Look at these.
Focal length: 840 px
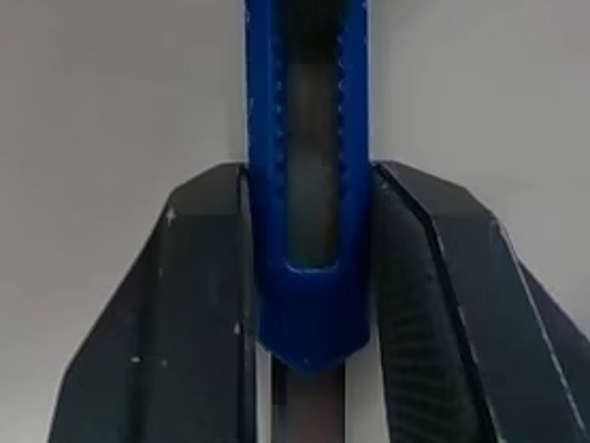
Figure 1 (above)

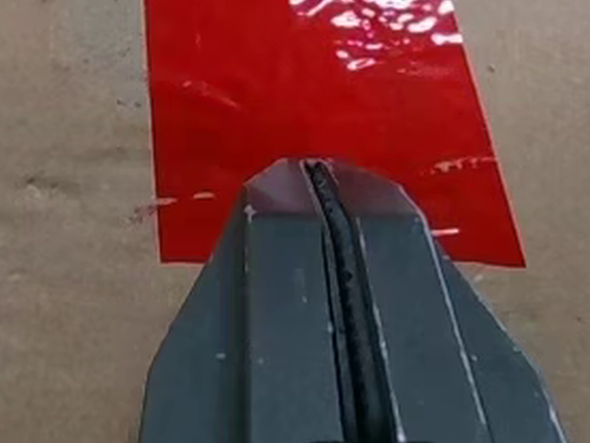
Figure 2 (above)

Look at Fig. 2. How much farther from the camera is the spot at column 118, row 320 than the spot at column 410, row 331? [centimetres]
3.0 cm
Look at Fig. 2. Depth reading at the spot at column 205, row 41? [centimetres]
11.7 cm
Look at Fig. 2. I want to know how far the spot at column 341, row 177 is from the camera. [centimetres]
8.6 cm
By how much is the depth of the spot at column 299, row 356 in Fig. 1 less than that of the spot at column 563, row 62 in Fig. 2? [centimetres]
2.8 cm
